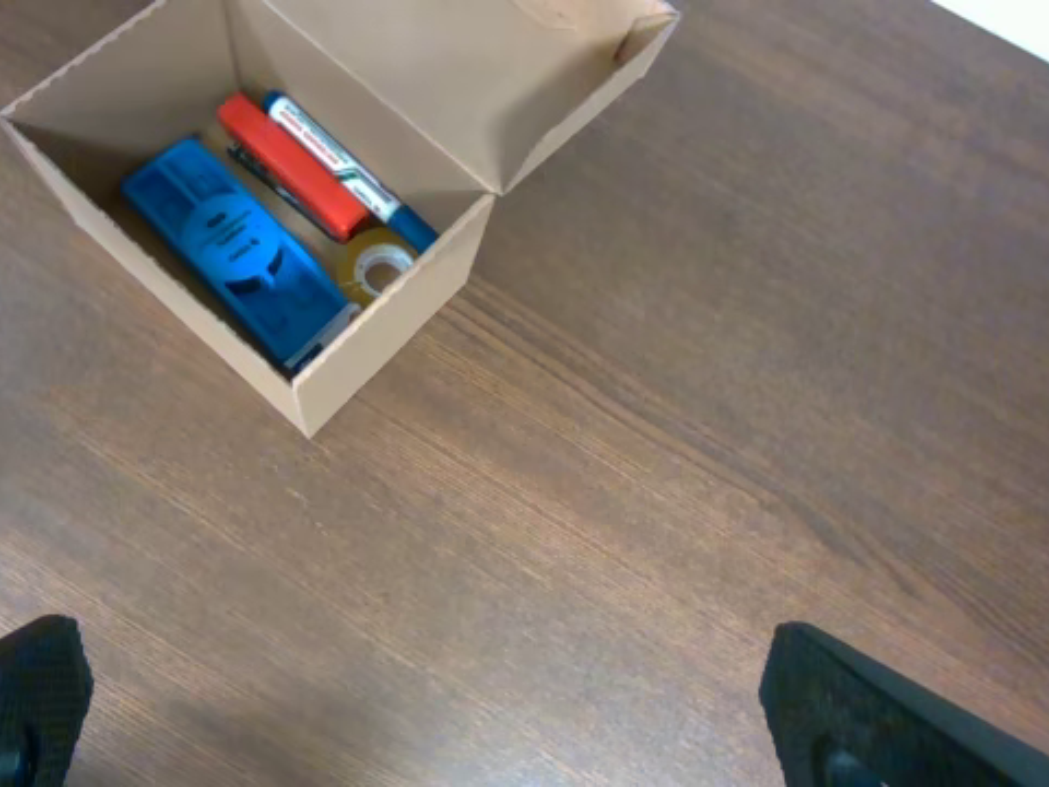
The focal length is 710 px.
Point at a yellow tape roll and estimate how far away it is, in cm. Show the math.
Location: (379, 259)
Opposite edges: (342, 288), (399, 237)
Span in the image = sqrt((399 - 342)^2 + (288 - 237)^2) = 76 px
Physical span: about 4.5 cm
Depth = focal length * physical span / span in the image = 710 * 4.5 / 76 = 42.0 cm
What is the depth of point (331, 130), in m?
0.402
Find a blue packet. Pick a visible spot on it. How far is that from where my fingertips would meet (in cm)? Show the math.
Where the fingertips would meet: pixel (427, 651), depth: about 9.5 cm
Blue packet: pixel (219, 228), depth: about 39.6 cm
Forward = object depth - fingertip depth = 39.6 - 9.5 = 30.1 cm
Right of the fingertips: about -11.7 cm
Down from the fingertips: about -12.6 cm
Distance = sqrt(forward^2 + right^2 + down^2) = sqrt(30.1^2 + (-11.7)^2 + (-12.6)^2) = 34.7 cm
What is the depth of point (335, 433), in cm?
39.9
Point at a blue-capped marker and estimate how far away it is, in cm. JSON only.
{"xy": [283, 110], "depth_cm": 40.3}
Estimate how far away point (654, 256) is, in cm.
44.9
